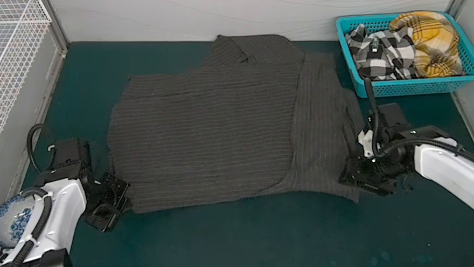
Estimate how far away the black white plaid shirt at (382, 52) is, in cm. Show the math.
Opposite edges: (350, 54), (414, 49)
Physical size ≈ 18.2 cm
Apparent size = √((414 - 350)² + (54 - 49)²) = 64 px
Focal length ≈ 390 px
Depth = focal length · physical size / apparent size = 390 · 18.2 / 64 = 110.9 cm
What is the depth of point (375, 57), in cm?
107.6
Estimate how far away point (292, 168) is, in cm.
95.0
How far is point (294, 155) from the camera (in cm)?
97.7
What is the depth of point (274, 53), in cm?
121.8
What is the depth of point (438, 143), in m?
0.60
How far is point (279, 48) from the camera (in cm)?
124.6
